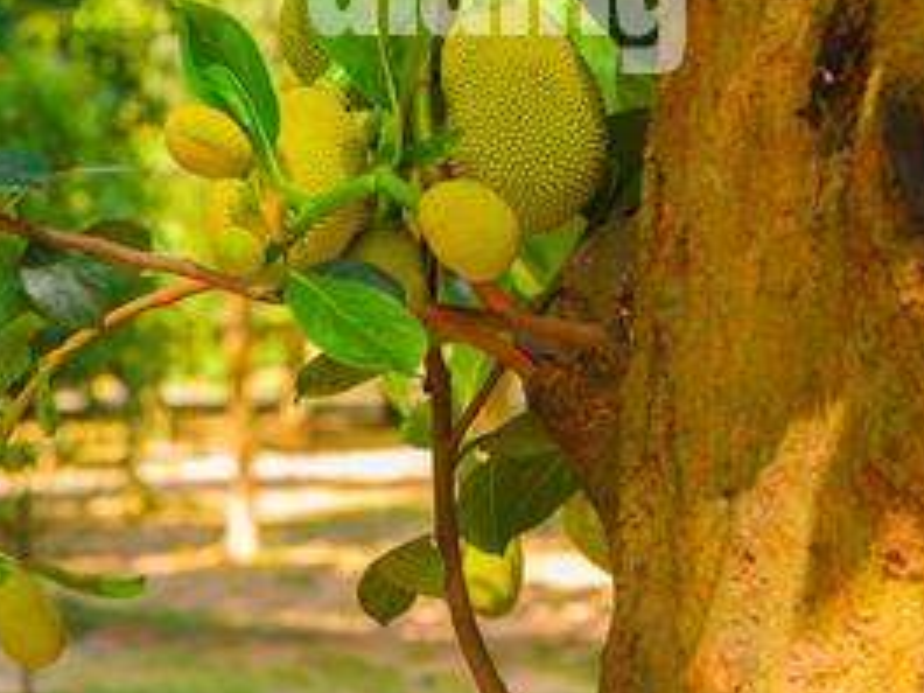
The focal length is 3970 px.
From the camera, how far is the jackfruit located at (523, 120)? Use a full sentence.

Looking through the camera, the jackfruit located at (523, 120) is about 2.68 m away.

What's the depth to the point at (383, 344)? Use a full sentence.

From where the picture was taken, the point at (383, 344) is about 2.52 m away.

For the point at (827, 561) and the brown stem located at (463, 603), whose distance to the camera is larger? Use a full sentence.

Between the point at (827, 561) and the brown stem located at (463, 603), the greater distance from the camera belongs to the brown stem located at (463, 603).

Tell me the distance from the viewpoint to the point at (824, 159). Use a full sentence.

In camera coordinates, the point at (824, 159) has a depth of 2.39 m.

